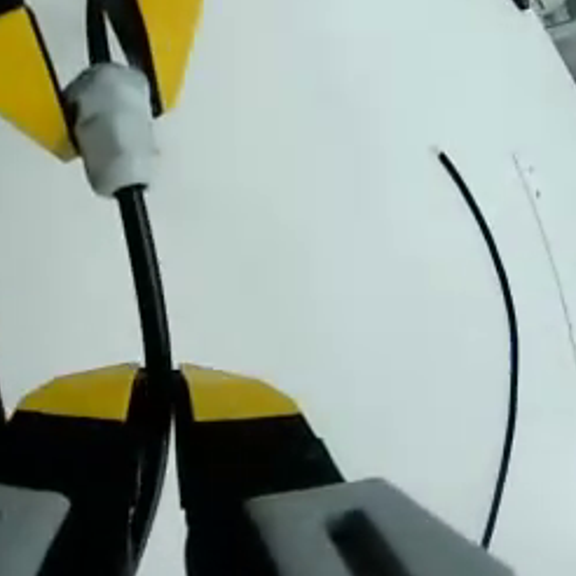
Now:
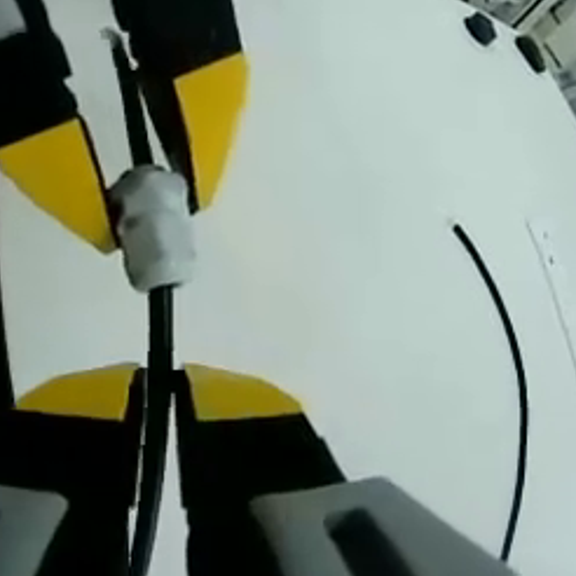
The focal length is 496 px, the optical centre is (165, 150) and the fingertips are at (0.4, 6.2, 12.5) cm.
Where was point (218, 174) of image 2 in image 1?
[182, 69]
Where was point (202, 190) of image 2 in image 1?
[165, 90]
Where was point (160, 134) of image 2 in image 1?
[119, 34]
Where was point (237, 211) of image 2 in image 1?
[208, 135]
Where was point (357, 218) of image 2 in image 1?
[336, 144]
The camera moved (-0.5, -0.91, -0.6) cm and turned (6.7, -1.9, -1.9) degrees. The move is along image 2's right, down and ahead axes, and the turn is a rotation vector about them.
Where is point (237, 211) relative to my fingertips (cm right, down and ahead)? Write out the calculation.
In image 1: (208, 135)
Lens distortion: too large to triangulate
Depth by eye ~ 30.9 cm
Right of the camera = (x - centre x) * depth / focal length = (237 - 165) * 30.9 / 496 = 4.5 cm
Down from the camera = (y - centre y) * depth / focal length = (211 - 150) * 30.9 / 496 = 3.8 cm
From the fingertips = (right, down, depth) - fingertips = (4.5, 3.8, 30.9) - (0.4, 6.2, 12.5) = (4.1, -2.4, 18.4) cm
Between the fingers? no
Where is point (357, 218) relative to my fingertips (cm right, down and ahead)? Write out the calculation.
In image 1: (336, 144)
Lens distortion: too large to triangulate
Depth by eye ~ 35.0 cm
Right of the camera ~ 14.4 cm
Down from the camera ~ 5.1 cm
From the fingertips = (right, down, depth) - fingertips = (14.4, 5.1, 35.0) - (0.4, 6.2, 12.5) = (14.0, -1.1, 22.5) cm
Between the fingers? no
